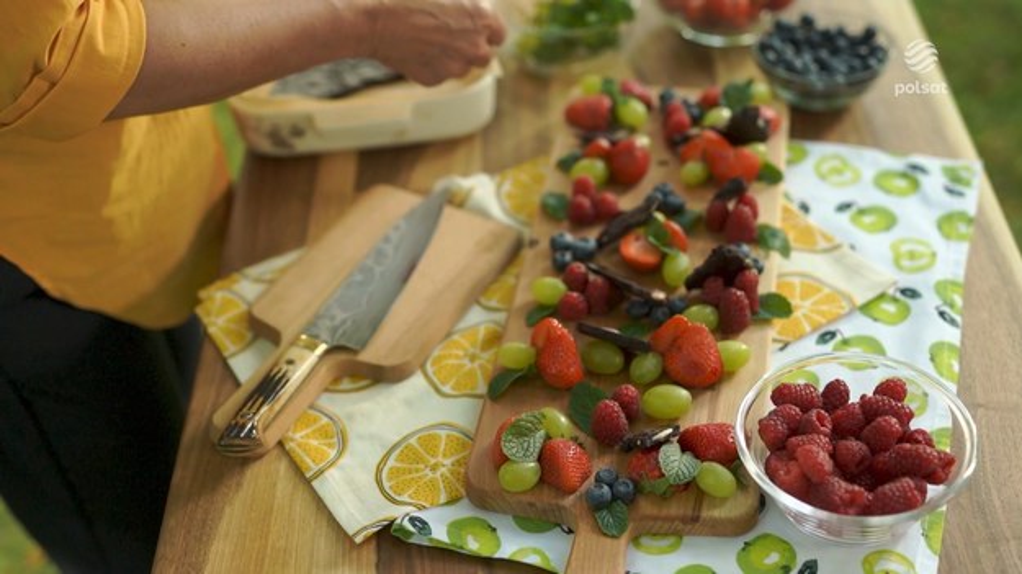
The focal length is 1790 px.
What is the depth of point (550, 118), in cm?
173.7
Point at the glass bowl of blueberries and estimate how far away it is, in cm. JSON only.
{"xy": [821, 59], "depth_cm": 168.8}
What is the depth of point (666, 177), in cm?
160.7
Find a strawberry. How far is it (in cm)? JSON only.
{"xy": [556, 354], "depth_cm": 138.4}
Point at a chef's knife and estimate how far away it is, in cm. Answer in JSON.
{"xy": [334, 327], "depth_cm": 144.3}
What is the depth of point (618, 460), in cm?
132.8
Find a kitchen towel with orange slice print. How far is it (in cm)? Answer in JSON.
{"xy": [458, 368], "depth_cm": 145.0}
